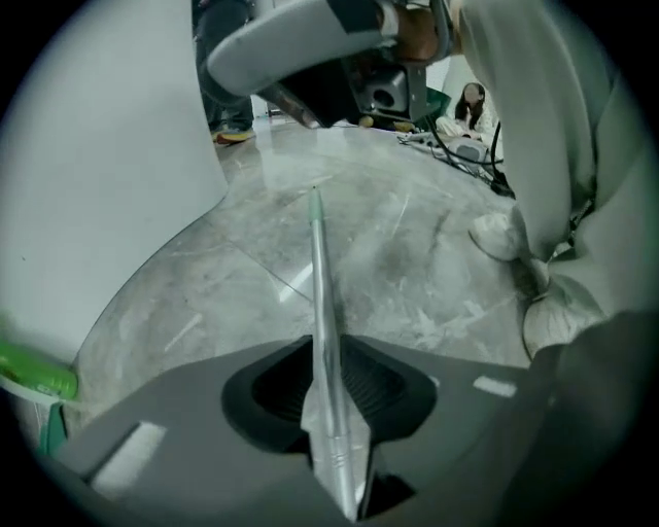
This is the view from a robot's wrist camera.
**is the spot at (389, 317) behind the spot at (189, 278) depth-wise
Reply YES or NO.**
NO

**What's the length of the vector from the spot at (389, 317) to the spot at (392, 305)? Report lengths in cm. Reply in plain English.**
Straight-line distance, the spot at (389, 317) to the spot at (392, 305): 1.4 centimeters.

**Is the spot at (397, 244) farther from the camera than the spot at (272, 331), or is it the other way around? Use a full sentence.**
Between the spot at (272, 331) and the spot at (397, 244), the one that lies farther from the camera is the spot at (397, 244).

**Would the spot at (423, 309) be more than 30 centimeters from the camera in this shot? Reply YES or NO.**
NO

